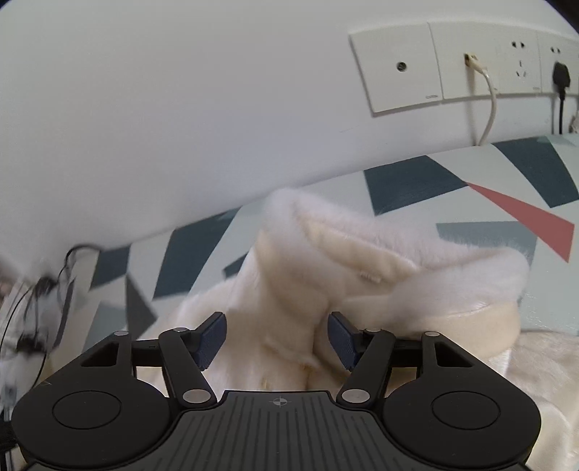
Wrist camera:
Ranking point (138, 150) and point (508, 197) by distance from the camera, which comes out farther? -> point (138, 150)
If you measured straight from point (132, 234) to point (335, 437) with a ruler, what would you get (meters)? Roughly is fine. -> 0.41 meters
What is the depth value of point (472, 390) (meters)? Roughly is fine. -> 0.05 meters
